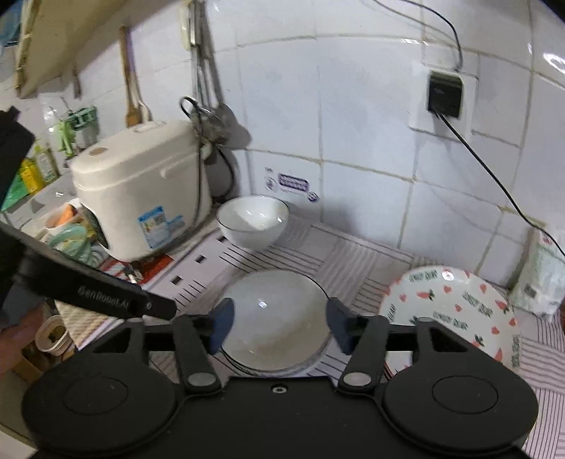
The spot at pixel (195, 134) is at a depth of 405 millimeters.
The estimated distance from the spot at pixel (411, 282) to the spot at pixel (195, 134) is 413 millimeters.
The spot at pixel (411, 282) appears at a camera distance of 310 millimeters.
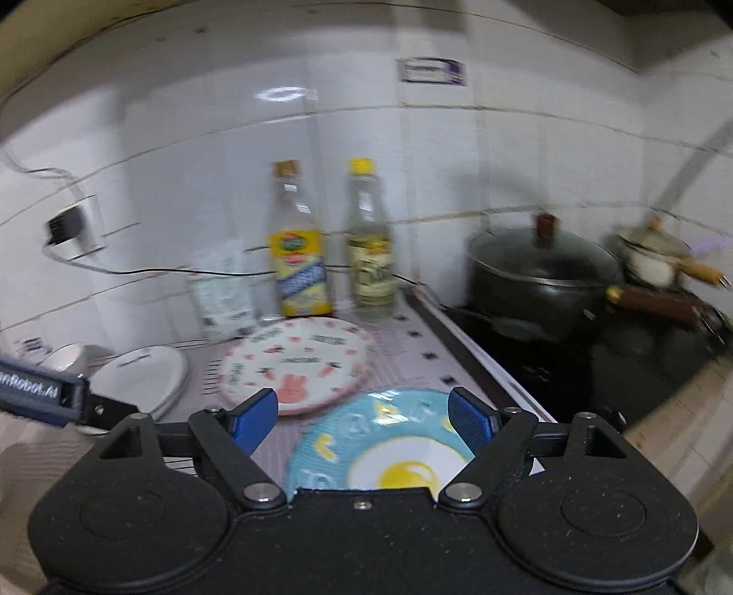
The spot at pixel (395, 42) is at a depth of 410 millimeters.
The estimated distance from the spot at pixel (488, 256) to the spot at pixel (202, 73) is 505 millimeters.
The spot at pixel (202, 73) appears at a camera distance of 364 millimeters.
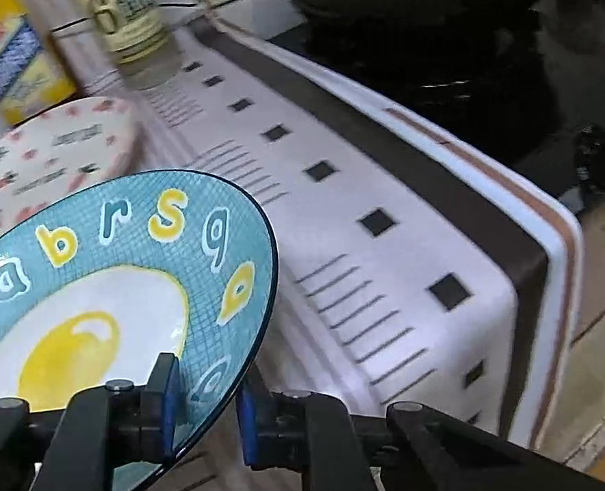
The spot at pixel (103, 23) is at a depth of 375 millimeters.
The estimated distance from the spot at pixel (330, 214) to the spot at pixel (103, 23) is 279 millimeters.
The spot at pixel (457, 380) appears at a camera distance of 209 millimeters.
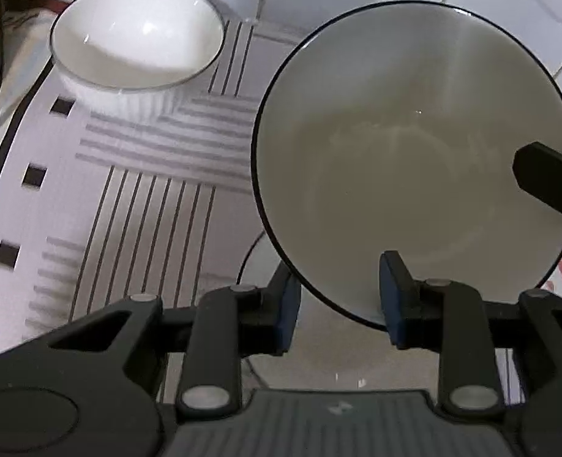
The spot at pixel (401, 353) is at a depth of 263 millimeters.
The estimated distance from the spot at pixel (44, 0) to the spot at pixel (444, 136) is 369 millimeters.
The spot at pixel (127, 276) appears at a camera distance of 258 millimeters.
